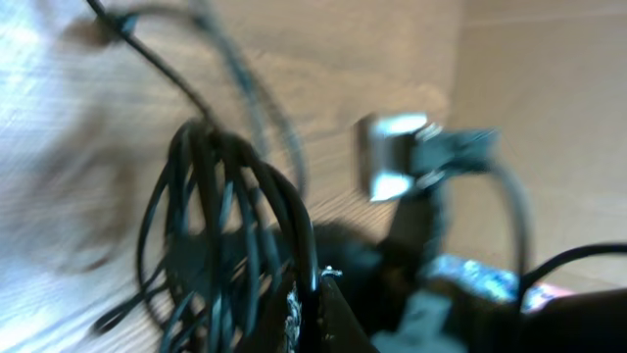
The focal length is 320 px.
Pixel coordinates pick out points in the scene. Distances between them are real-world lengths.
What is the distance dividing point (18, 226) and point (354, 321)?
0.199 m

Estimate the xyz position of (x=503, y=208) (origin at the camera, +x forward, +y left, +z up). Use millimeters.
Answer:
(813, -485, -80)

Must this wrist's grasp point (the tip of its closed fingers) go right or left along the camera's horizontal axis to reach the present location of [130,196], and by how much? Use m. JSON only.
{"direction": "left", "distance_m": 0.124}

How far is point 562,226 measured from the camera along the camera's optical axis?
0.744m

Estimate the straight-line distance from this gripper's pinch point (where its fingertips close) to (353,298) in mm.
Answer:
46

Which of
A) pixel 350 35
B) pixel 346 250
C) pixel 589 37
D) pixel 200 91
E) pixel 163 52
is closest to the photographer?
pixel 346 250

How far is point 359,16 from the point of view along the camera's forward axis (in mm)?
404

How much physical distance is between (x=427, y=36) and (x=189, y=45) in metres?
0.520

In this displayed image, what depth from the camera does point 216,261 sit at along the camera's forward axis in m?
0.134

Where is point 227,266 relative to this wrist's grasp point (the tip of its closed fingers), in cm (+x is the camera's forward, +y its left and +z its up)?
(4.1, 3.6, -0.4)

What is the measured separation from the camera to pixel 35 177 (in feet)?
0.568

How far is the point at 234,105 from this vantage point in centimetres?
27.3

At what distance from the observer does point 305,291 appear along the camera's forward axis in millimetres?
84

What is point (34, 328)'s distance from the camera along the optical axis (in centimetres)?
18.5

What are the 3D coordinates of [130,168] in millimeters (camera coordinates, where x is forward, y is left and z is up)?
(213, 123, 6)

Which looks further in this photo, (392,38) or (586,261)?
(586,261)

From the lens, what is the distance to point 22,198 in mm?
170

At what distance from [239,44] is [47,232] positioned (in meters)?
0.189

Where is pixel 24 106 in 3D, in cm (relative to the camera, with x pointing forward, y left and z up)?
(16.4, 15.1, 3.7)

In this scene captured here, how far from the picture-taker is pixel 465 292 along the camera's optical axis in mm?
151

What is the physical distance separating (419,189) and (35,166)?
202 millimetres

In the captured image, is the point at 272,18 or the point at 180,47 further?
the point at 272,18

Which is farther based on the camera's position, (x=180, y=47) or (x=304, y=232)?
(x=180, y=47)

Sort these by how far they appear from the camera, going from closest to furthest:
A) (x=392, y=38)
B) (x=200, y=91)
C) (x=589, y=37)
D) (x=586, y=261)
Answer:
(x=200, y=91) < (x=392, y=38) < (x=589, y=37) < (x=586, y=261)

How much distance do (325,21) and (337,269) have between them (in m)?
0.304

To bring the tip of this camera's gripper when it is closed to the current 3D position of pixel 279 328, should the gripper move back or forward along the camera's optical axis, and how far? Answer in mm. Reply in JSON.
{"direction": "back", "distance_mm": 34}

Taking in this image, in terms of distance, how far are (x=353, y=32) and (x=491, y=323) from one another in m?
0.360
